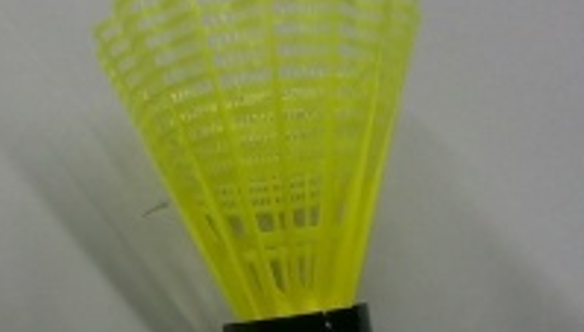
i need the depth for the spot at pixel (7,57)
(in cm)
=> Around 15.3 cm.
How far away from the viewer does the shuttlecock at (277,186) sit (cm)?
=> Around 10.4 cm.
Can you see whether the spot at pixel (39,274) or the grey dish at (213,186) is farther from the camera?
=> Not visible.
